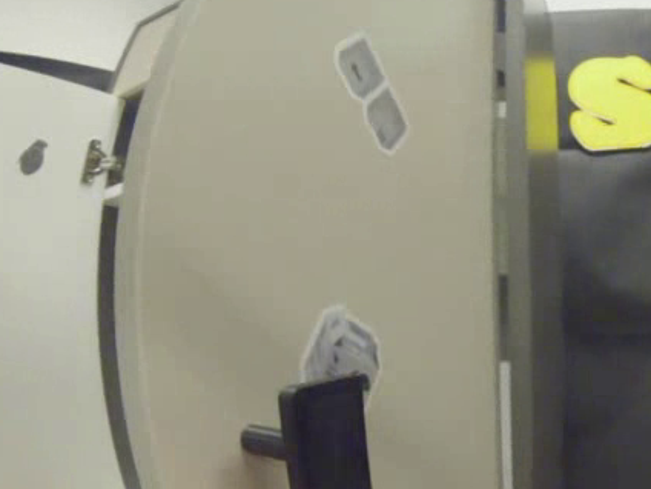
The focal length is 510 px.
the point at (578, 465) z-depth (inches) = 28.8
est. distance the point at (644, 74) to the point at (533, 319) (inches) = 32.4
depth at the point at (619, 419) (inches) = 27.9
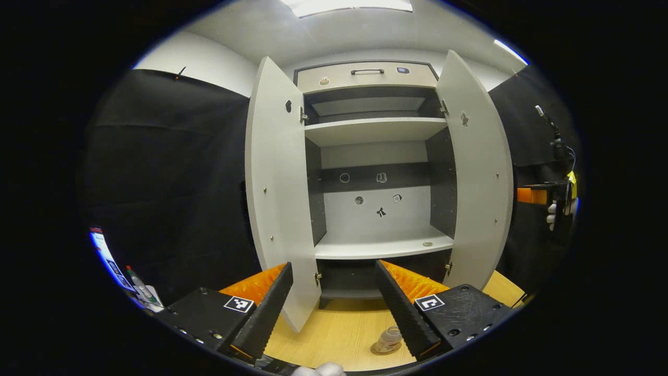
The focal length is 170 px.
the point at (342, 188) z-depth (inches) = 27.8
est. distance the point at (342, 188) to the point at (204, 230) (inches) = 30.1
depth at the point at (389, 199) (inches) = 26.8
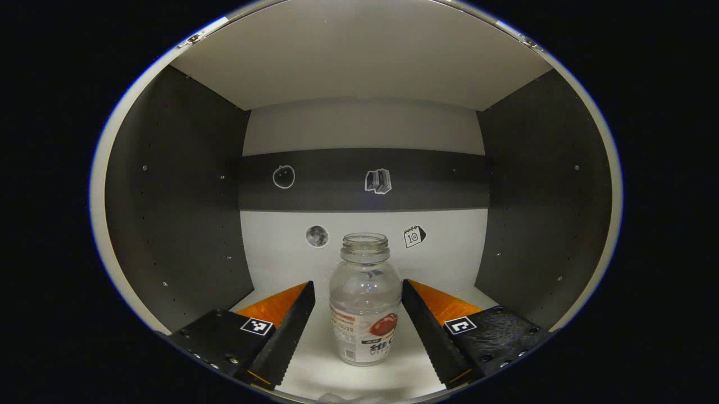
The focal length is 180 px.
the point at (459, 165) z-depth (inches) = 10.8
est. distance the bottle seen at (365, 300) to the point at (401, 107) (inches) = 12.5
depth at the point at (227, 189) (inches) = 9.5
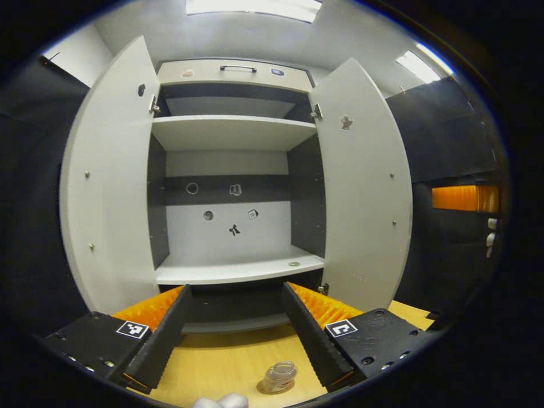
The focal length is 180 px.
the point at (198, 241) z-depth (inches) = 23.3
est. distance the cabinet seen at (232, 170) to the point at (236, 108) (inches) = 10.5
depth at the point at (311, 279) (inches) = 21.0
